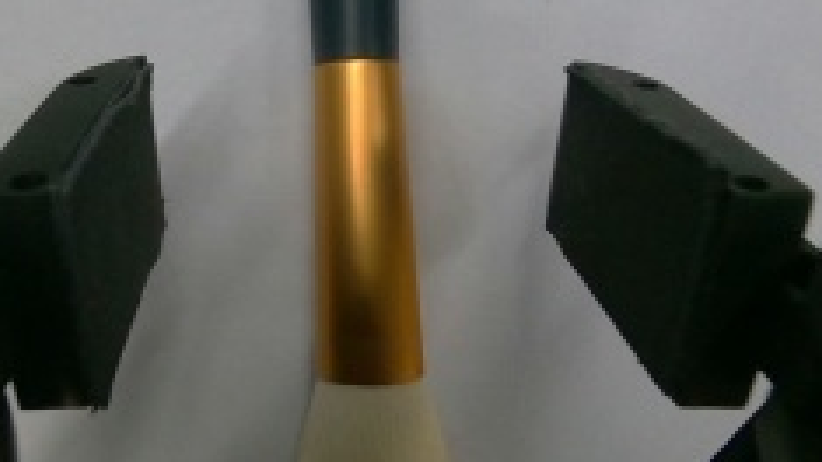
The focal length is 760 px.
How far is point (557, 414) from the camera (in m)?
0.122
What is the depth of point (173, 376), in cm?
12.1
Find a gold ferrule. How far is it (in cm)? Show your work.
Location: (369, 341)
Endpoints: (358, 60), (371, 382)
Size in pixels = √((371 - 358)² + (382 - 60)²) = 322 px
Physical size ≈ 4.8 cm
Depth = focal length × physical size / size in pixels = 760 × 4.8 / 322 = 11.3 cm
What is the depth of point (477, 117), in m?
0.121
